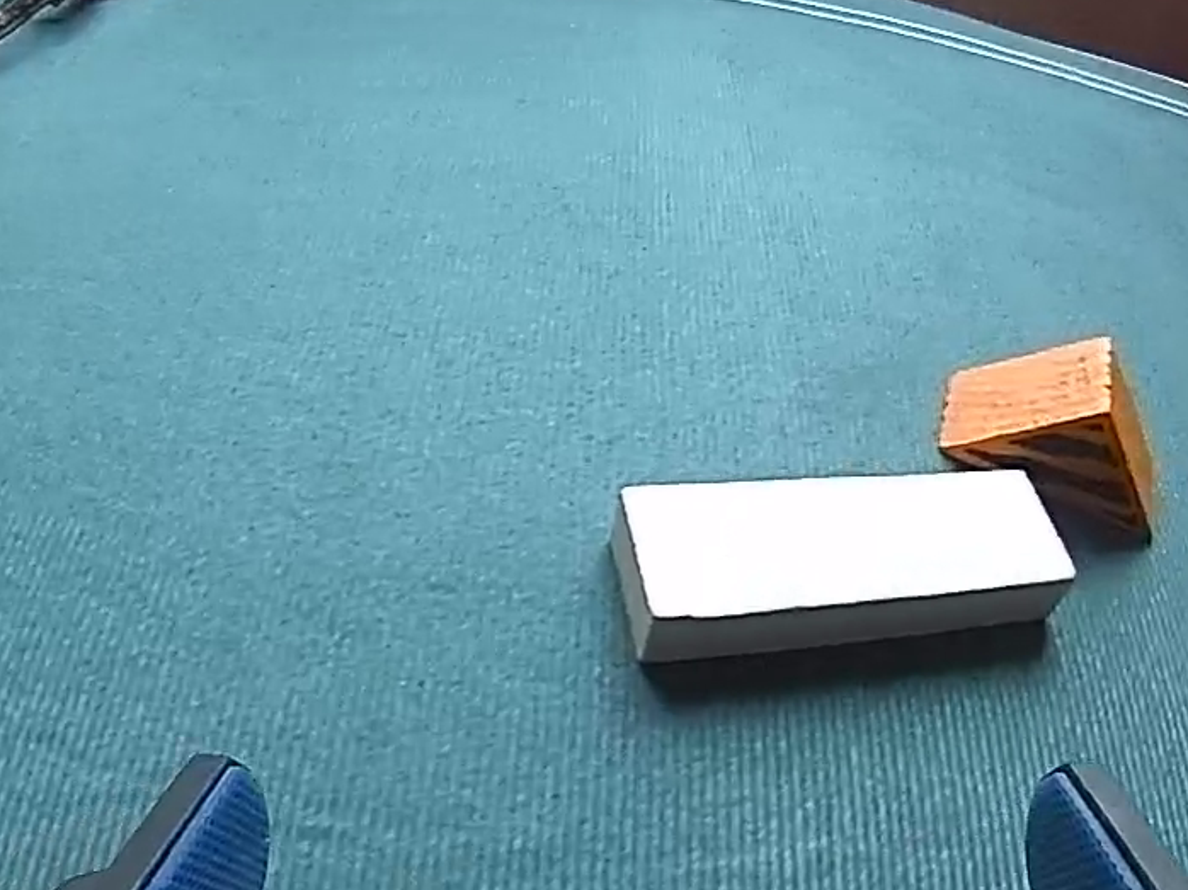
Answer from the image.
<question>open gripper how much for the white block at x=727, y=569? Answer in a sentence.</question>
<answer>I'd estimate 3.2 centimetres.</answer>
